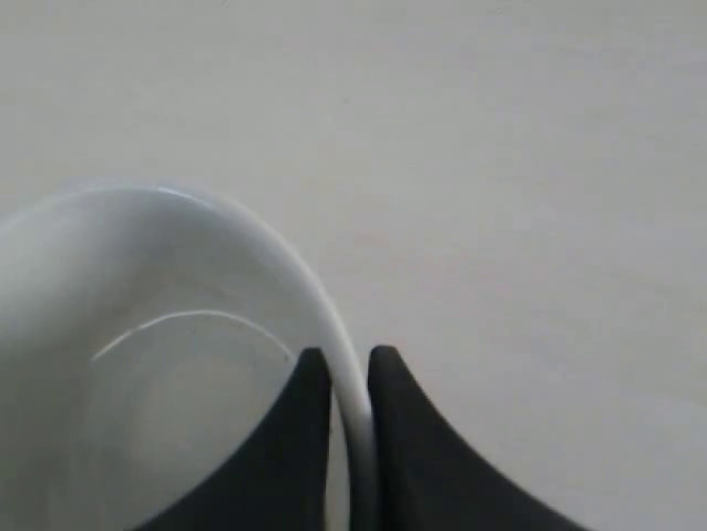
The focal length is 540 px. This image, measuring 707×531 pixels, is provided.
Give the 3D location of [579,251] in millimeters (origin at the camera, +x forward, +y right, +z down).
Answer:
(246, 101, -7)

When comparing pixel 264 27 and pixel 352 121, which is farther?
pixel 264 27

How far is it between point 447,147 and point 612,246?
0.298 feet

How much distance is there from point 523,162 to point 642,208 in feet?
0.183

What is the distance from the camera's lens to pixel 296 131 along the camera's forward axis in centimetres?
30.3

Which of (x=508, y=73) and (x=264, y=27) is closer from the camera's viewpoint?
(x=508, y=73)

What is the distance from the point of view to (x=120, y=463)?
0.550ft

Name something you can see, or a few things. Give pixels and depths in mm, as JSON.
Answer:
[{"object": "white bowl", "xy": [144, 354], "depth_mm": 175}]

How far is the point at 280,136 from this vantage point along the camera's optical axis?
11.99 inches

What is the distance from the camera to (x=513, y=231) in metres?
0.256

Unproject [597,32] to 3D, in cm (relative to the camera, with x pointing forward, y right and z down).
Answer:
(27.7, 12.4, -11.9)

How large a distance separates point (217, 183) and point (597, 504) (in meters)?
0.236

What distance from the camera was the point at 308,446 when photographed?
0.080m

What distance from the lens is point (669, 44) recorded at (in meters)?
0.265

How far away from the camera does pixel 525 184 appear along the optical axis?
26.1 centimetres

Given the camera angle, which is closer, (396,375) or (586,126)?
(396,375)

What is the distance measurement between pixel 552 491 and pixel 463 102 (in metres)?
0.186

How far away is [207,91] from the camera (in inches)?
12.95
